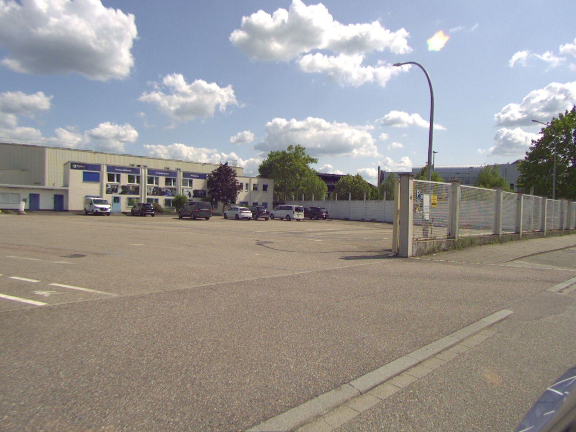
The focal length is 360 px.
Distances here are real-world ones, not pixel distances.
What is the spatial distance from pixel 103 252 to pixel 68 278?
15.1 feet

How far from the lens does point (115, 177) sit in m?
47.0

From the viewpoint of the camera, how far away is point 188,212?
3579 centimetres

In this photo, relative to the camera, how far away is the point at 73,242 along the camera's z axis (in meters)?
13.0

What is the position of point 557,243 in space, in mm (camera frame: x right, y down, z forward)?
(12507, 1203, 17216)

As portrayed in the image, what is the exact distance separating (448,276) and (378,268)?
1561 mm

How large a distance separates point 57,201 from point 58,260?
41908mm

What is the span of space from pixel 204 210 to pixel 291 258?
90.7ft

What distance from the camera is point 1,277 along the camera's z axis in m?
6.33

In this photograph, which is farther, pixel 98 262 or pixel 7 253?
pixel 7 253

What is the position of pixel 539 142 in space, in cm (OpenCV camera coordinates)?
(2809, -797, 4122)

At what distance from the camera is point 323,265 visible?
9.17m

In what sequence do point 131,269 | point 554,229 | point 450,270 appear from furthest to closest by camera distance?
point 554,229 → point 450,270 → point 131,269

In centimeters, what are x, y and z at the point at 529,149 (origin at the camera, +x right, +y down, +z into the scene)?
(2741, -729, 4195)

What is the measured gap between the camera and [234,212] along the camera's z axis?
39.9 meters

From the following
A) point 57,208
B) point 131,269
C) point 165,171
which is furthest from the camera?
point 165,171

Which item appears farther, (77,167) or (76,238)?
(77,167)

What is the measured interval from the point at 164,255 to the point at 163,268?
94.6 inches

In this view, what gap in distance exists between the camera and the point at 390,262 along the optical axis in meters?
9.88

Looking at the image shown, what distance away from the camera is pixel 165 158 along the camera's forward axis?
6405 centimetres

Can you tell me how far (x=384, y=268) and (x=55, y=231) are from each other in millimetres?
15676

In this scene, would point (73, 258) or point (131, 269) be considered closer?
point (131, 269)

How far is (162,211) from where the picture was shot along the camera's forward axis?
48.3 metres
